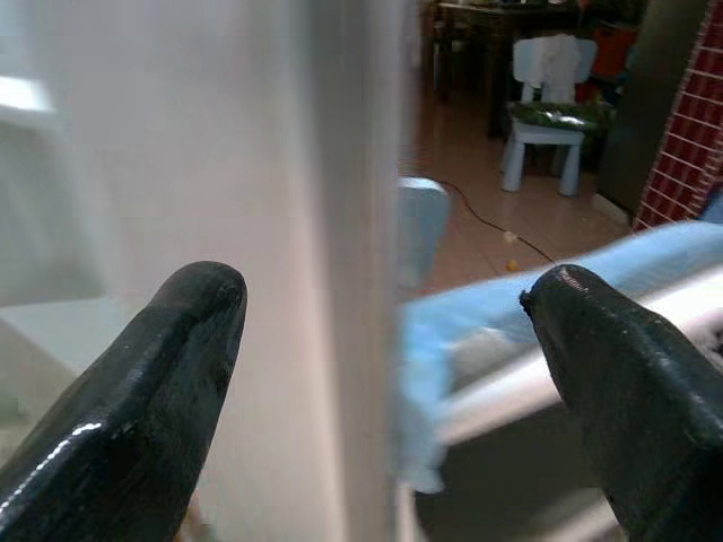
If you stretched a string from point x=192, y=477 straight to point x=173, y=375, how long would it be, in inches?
around 0.8 inches
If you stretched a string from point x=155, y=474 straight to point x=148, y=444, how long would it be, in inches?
around 0.2 inches
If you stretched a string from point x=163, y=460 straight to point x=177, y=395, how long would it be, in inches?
around 0.3 inches
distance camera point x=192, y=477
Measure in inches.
around 2.9 inches
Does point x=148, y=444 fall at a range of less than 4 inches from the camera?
yes
